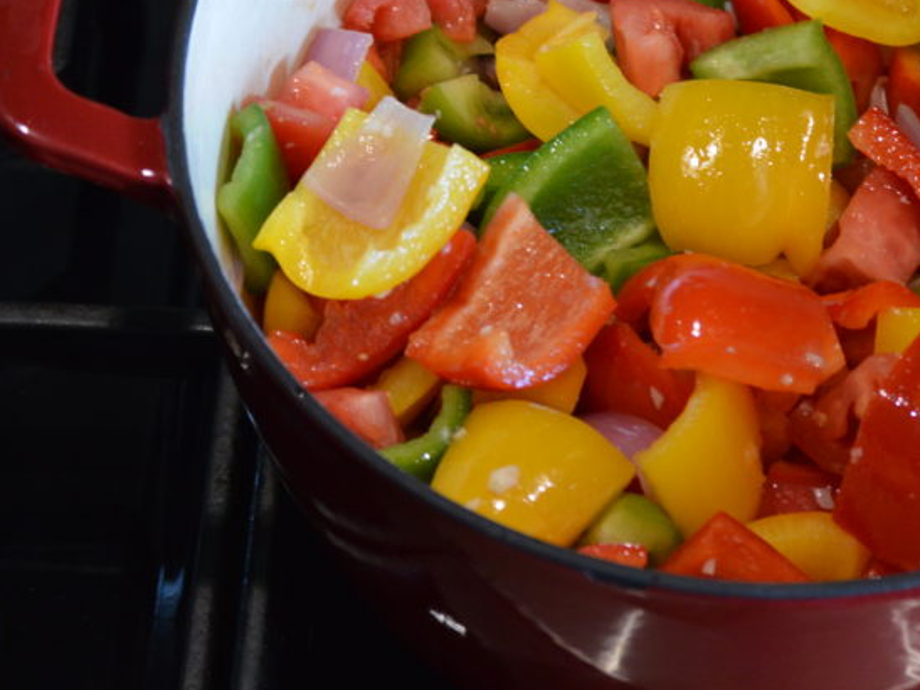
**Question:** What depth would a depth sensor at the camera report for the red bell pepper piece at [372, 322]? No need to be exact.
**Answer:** Somewhere near 19 inches.

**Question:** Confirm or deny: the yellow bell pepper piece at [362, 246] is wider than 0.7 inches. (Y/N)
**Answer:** Y

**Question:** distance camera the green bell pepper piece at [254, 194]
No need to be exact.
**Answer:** About 19 inches.

